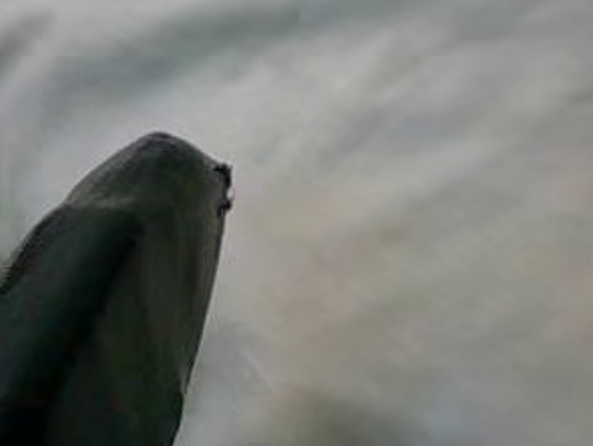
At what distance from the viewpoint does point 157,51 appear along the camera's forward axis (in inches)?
7.12

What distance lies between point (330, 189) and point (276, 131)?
19mm

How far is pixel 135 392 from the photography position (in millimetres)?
79

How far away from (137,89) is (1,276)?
11.0cm

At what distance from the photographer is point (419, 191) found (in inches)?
5.66

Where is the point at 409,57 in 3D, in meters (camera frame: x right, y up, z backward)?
(0.023, 0.033, -0.161)

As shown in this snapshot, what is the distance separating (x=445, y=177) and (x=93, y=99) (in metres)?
0.082

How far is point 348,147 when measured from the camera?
15.2 cm

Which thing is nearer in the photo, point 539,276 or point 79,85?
point 539,276

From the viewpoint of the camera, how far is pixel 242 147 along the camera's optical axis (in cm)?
16.0

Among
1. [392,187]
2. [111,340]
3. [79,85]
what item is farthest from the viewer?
[79,85]

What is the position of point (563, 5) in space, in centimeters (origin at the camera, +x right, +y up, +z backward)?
(5.7, 4.6, -16.6)

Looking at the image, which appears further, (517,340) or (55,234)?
(517,340)

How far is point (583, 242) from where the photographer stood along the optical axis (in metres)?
0.134

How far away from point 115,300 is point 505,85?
10.3 centimetres

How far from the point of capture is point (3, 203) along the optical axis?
198mm

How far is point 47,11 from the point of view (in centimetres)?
20.2

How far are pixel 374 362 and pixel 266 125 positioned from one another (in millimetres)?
54

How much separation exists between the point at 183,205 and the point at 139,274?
15 mm

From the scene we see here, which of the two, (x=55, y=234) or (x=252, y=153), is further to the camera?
(x=252, y=153)

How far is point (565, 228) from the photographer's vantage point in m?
0.135

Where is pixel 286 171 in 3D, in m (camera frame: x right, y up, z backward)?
(-0.001, 0.010, -0.153)

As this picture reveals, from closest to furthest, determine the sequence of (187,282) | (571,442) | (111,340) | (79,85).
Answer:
(111,340) < (187,282) < (571,442) < (79,85)
